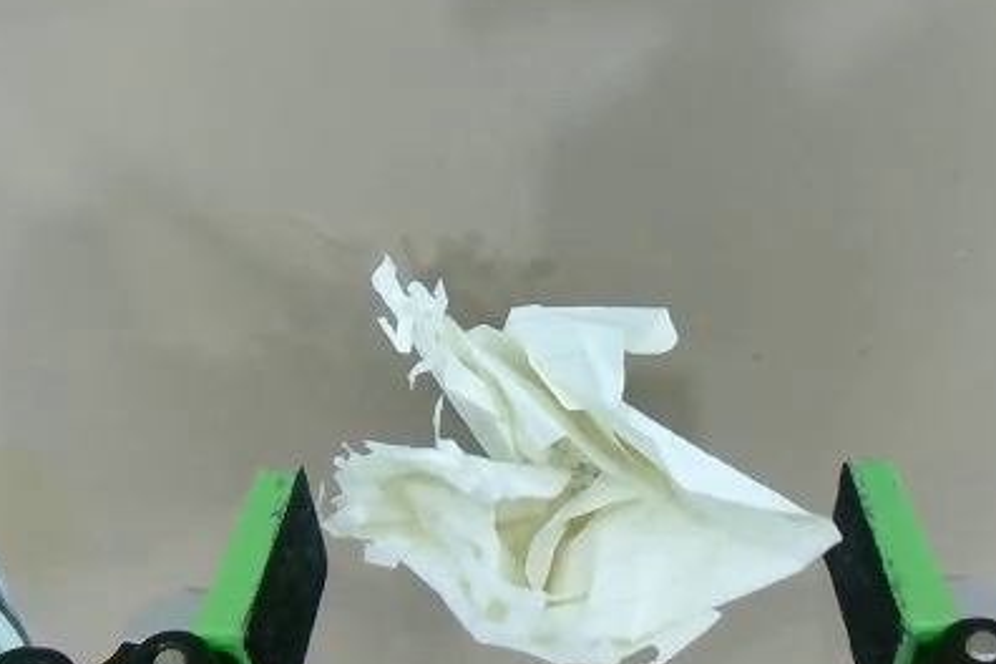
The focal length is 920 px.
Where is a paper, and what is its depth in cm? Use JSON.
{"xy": [594, 542], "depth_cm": 13.4}
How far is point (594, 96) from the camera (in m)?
0.159
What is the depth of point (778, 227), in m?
0.162
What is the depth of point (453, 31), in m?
0.158
